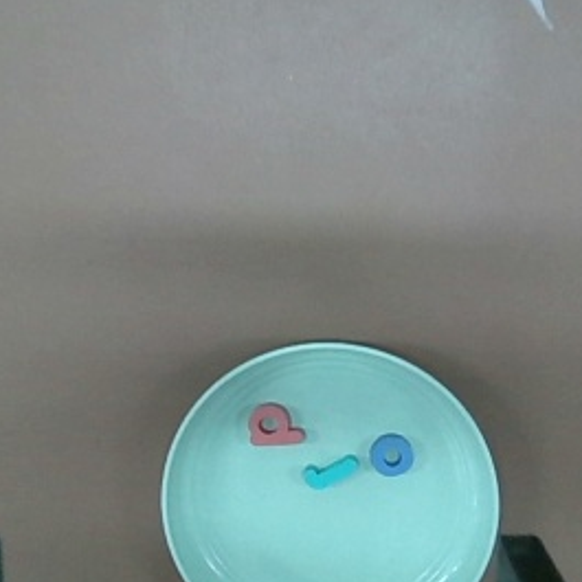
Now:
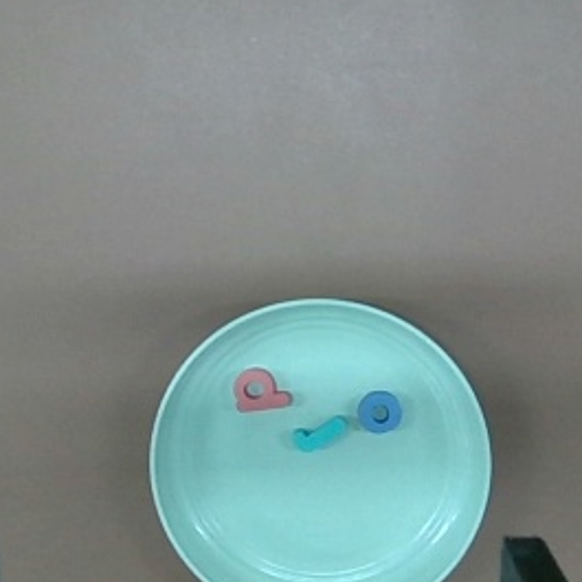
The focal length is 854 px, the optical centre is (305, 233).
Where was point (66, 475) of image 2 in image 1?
[77, 495]
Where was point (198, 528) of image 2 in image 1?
[205, 557]
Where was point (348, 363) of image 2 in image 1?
[363, 405]
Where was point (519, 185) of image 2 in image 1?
[547, 240]
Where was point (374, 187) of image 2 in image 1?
[401, 233]
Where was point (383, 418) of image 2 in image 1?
[394, 461]
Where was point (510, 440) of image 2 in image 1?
[519, 490]
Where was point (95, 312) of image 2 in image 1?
[115, 338]
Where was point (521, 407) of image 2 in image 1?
[532, 459]
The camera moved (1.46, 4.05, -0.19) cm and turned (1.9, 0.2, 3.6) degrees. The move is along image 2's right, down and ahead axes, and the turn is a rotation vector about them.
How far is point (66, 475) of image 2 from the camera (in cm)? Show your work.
Same point in image 1: (77, 495)
Lens distortion: small
With the camera's turn undone = (77, 495) rotated by (-1.9, -0.2, -3.6) degrees = (89, 541)
Parallax in y = 541 - 475 = 66 px
Pixels from centre = 541 - 233 = 308 px
Depth = (focal length * move down - pixels from centre * move ahead) / parallax = (854 * 4.05 - 308 * (-0.19)) / 66 = (3458.7 - (-58.52)) / 66 = 3517.22 / 66 = 53.3 cm
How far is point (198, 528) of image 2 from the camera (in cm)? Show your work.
Same point in image 1: (205, 557)
Lens distortion: small
With the camera's turn undone = (205, 557) rotated by (-1.9, -0.2, -3.6) degrees = (222, 596)
Parallax in y = 596 - 528 = 68 px
Pixels from centre = 596 - 233 = 363 px
Depth = (focal length * move down - pixels from centre * move ahead) / parallax = (854 * 4.05 - 363 * (-0.19)) / 68 = (3458.7 - (-68.97)) / 68 = 3527.67 / 68 = 51.9 cm
